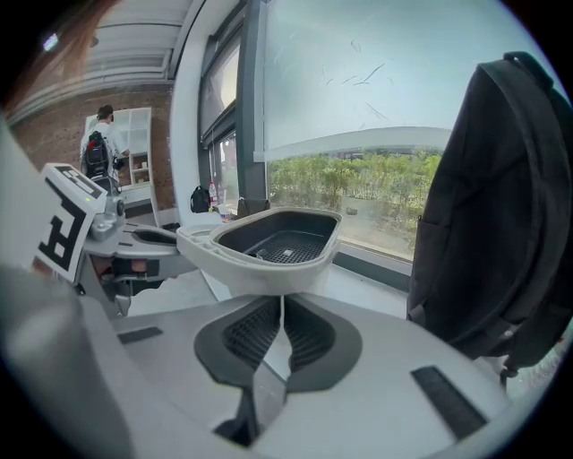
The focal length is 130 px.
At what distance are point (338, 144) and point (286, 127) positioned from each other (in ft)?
0.824

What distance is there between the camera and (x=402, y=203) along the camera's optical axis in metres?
0.307

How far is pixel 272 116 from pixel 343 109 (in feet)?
1.113

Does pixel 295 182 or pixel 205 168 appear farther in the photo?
pixel 205 168

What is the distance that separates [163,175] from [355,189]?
8.283 ft

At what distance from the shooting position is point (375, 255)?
0.357 meters

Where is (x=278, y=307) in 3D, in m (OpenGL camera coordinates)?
(-0.005, -0.063, -0.093)

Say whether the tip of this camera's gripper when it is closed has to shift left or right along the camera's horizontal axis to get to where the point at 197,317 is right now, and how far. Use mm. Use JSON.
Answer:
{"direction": "left", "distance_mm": 40}

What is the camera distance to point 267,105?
517 mm

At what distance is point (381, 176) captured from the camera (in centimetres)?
32.7

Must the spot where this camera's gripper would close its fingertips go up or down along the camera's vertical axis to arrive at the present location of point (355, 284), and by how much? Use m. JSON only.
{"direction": "down", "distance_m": 0.108}

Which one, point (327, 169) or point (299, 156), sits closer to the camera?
point (327, 169)

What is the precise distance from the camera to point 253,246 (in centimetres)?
27.4

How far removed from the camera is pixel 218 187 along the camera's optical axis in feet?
3.849

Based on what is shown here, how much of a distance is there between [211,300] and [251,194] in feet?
2.032

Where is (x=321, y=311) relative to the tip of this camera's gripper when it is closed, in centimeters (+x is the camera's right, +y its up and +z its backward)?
(2.8, 0.3, 3.6)

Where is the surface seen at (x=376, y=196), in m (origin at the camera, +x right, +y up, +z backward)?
(0.270, 0.085, -0.354)

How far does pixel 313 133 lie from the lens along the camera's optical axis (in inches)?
16.24

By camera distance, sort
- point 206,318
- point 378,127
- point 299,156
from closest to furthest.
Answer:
point 206,318
point 378,127
point 299,156

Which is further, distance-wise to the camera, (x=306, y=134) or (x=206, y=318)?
(x=306, y=134)

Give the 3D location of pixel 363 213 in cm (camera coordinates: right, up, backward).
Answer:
(24.9, 3.7, -39.4)

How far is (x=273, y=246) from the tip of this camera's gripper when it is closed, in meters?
0.176

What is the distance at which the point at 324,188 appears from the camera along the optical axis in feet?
1.544

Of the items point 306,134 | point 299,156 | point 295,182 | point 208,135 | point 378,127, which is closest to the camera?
point 378,127

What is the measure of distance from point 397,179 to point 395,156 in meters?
0.064

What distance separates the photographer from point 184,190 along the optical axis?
1114 mm

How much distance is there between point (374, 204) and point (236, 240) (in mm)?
390
